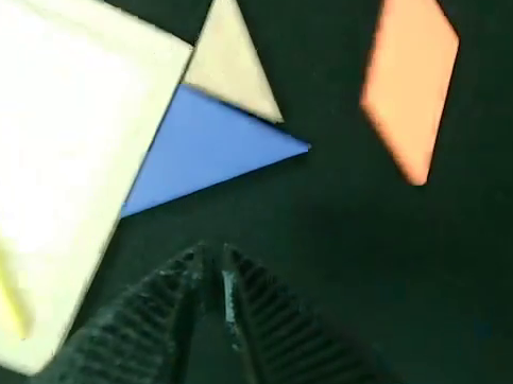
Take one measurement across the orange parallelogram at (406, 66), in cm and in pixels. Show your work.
Real size ≈ 2.9 cm
Edges: (369, 58), (451, 77)
Apparent size = sqrt((451 - 369)^2 + (77 - 58)^2) = 84 px
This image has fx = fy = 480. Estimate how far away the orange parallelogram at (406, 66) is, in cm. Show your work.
Depth = focal length * real size / apparent size = 480 * 2.9 / 84 = 16.6 cm
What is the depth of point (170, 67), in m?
0.160
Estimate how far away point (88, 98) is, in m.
0.164
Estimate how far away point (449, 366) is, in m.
0.186
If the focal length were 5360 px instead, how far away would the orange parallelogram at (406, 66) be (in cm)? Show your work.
Depth = focal length * real size / apparent size = 5360 * 2.9 / 84 = 185.0 cm
